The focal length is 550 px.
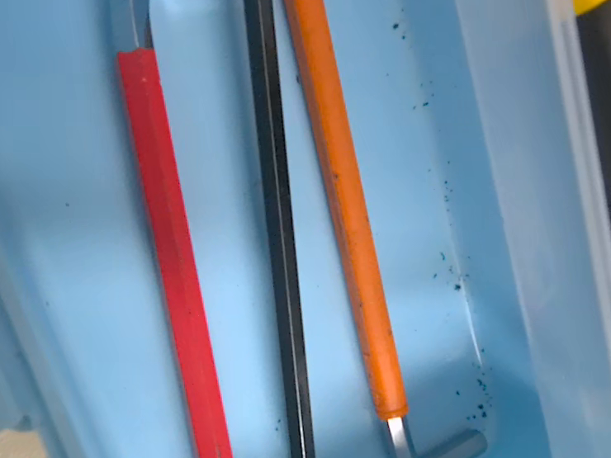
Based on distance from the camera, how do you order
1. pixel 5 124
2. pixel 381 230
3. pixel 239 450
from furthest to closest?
1. pixel 381 230
2. pixel 239 450
3. pixel 5 124

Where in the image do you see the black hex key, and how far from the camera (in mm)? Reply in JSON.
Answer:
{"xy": [279, 195], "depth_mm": 172}

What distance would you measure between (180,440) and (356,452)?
0.211 ft

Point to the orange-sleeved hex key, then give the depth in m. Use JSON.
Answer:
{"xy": [339, 153], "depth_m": 0.180}

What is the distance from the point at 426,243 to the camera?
0.677ft

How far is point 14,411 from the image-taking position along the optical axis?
0.265 feet

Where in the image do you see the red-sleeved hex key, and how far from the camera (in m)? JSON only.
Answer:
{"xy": [180, 289], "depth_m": 0.157}

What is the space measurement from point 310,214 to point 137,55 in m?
0.069

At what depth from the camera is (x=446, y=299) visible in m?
0.210

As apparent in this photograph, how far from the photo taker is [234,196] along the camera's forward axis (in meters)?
0.173

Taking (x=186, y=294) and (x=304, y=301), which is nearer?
(x=186, y=294)

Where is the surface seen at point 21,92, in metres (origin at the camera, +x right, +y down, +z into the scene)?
(-0.074, -0.032, 0.148)

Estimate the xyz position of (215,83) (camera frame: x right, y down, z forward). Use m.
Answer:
(-0.027, -0.040, 0.171)

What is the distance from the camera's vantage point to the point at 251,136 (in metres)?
0.176

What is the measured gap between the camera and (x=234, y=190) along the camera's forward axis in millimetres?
173

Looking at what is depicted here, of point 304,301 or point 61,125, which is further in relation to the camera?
point 304,301

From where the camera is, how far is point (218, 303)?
0.170 m

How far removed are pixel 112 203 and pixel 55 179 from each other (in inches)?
0.61

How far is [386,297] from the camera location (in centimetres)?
19.8

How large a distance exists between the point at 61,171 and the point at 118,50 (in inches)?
1.33
